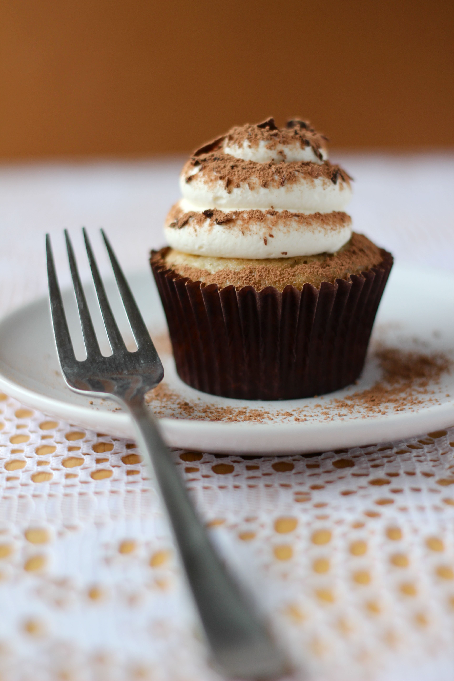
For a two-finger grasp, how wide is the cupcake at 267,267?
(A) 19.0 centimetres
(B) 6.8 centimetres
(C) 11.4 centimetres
B
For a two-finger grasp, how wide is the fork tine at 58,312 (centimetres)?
0.3 centimetres
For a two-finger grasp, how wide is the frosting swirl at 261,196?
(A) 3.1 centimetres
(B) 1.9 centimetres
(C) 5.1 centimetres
C
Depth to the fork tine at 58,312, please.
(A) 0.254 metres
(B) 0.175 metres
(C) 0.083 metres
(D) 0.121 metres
A
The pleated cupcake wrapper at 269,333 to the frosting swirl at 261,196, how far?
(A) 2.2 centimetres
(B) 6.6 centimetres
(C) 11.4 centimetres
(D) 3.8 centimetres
D
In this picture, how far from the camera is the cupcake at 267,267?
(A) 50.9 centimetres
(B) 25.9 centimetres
B
